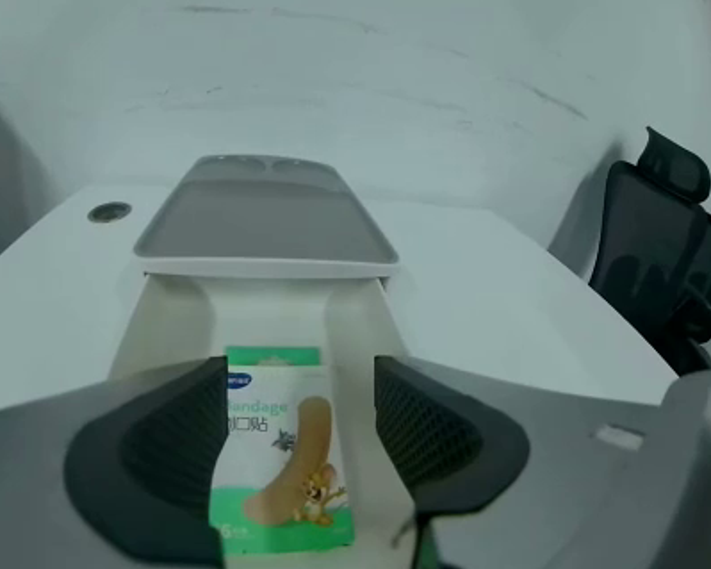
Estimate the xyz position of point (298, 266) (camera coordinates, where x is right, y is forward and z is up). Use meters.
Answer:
(-0.038, 0.176, 0.011)

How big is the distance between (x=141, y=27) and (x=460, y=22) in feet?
1.848

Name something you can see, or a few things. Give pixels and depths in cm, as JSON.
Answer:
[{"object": "bandage box", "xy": [280, 448], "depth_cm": 13.3}]

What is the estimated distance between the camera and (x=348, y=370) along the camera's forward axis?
201 mm

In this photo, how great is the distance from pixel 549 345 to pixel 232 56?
60.1 centimetres

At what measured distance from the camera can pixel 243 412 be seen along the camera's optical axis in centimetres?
13.8

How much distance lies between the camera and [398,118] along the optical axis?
0.444 m

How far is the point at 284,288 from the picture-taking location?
21.7 cm

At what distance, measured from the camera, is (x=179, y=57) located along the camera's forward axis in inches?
10.43

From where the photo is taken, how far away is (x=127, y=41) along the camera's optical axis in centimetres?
21.4

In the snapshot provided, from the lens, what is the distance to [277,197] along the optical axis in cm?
25.1

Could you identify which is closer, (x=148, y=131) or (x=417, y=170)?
(x=148, y=131)

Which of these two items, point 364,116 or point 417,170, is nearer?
point 364,116

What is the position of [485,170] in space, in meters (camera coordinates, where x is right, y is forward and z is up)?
(0.314, 0.577, 0.254)

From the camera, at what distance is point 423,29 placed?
0.345 metres

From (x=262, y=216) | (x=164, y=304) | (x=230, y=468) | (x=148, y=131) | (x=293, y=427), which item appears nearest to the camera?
(x=230, y=468)

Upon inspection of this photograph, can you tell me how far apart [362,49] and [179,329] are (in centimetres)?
48.3

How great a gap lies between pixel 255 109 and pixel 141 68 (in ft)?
0.683
